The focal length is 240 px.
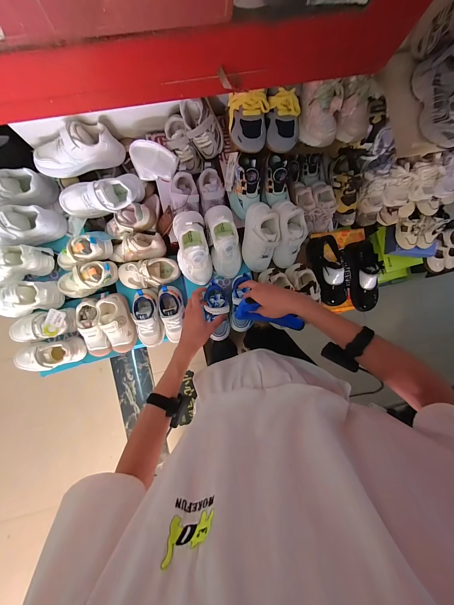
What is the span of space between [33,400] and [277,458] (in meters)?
2.161

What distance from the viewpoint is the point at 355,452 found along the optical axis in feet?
0.975

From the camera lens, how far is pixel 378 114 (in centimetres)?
64.0

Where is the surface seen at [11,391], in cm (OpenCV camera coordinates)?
(-148.1, 61.4, 165.2)

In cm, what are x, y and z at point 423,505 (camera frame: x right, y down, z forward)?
(17.2, 17.7, 21.0)

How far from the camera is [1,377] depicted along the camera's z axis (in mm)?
1565

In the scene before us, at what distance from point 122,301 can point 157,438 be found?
0.388 metres

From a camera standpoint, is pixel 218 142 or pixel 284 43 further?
pixel 218 142

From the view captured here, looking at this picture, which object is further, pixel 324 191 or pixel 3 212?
pixel 324 191

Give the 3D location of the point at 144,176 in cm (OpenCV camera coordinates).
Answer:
(-21.9, -33.6, 64.2)

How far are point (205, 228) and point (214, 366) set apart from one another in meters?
0.353

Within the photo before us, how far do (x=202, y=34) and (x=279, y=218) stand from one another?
0.392 m

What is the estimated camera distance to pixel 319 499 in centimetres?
22.4

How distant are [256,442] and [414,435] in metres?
0.201

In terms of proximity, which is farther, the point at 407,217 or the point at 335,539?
the point at 407,217

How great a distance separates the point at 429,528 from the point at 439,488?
0.048m

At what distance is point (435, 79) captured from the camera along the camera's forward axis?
1.522 feet

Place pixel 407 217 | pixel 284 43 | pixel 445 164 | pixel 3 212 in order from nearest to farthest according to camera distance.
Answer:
pixel 284 43 → pixel 3 212 → pixel 445 164 → pixel 407 217

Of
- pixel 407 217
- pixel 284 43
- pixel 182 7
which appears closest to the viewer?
pixel 182 7

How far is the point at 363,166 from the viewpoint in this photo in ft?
2.525

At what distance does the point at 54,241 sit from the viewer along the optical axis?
2.293 ft

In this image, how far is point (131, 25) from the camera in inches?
8.40

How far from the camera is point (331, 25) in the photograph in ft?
0.818
